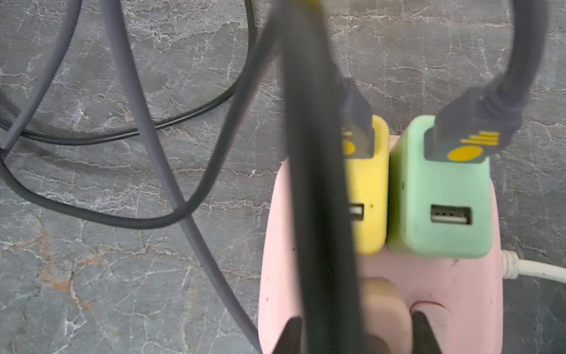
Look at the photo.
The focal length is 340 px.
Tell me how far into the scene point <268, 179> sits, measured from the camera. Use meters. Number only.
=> 0.183
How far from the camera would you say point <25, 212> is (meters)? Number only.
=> 0.208
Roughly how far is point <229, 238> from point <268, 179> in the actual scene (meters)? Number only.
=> 0.033
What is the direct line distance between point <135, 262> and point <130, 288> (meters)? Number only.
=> 0.011
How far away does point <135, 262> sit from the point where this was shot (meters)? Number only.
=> 0.190
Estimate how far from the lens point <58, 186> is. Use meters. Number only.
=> 0.207
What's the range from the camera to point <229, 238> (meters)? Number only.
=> 0.181
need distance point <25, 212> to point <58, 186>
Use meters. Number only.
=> 0.019
